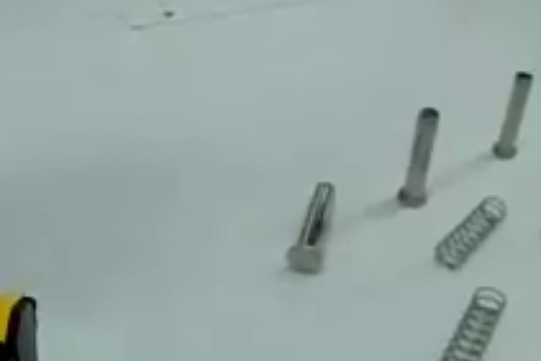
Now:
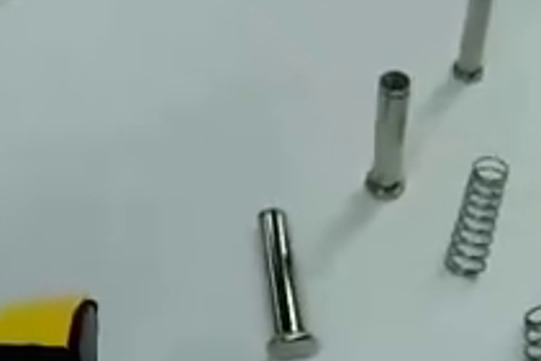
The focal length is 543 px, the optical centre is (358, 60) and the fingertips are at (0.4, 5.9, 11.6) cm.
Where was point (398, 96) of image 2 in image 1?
[429, 121]
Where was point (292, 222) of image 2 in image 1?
[337, 197]
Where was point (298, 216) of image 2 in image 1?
[342, 198]
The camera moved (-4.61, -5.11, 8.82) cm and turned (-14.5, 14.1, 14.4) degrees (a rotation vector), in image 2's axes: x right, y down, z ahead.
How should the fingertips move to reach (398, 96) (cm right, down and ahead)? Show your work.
In image 1: (429, 121)
Lens distortion: small
Corrected for the turn = (429, 121) rotated by (14.5, -14.1, -14.4) degrees = (291, -19)
Parallax in y = -19 − 96 = -115 px
Pixels from centre = -19 − 60 = -79 px
Depth = (focal length × move down − pixels from centre × move ahead) / parallax = (543 × (-5.11) − (-79) × 8.82) / (-115) = (-2774.73 − (-696.78)) / (-115) = -2077.95 / (-115) = 18.1 cm
Right of the camera = (x − centre x) × depth / focal length = (398 − 358) × 18.1 / 543 = 1.3 cm
Down from the camera = (y − centre y) × depth / focal length = (96 − 60) × 18.1 / 543 = 1.2 cm
Offset = (right, down, depth) − fingertips = (1.3, 1.2, 18.1) − (0.4, 5.9, 11.6) = (0.9, -4.7, 6.5) cm
Is that point where the fingertips would close? no
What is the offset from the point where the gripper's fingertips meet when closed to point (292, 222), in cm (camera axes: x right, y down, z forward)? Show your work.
In image 1: (337, 197)
Lens distortion: small
Corrected for the turn = (337, 197) rotated by (14.5, -14.1, -14.4) degrees = (221, 78)
Parallax in y = 78 − 222 = -144 px
Pixels from centre = 78 − 60 = 18 px
Depth = (focal length × move down − pixels from centre × move ahead) / parallax = (543 × (-5.11) − 18 × 8.82) / (-144) = (-2774.73 − 158.76) / (-144) = -2933.49 / (-144) = 20.4 cm
Right of the camera ≈ -2.6 cm
Down from the camera ≈ 6.3 cm
Offset = (right, down, depth) − fingertips = (-2.6, 6.3, 20.4) − (0.4, 5.9, 11.6) = (-3.0, 0.4, 8.8) cm
Is that point where the fingertips would close? no
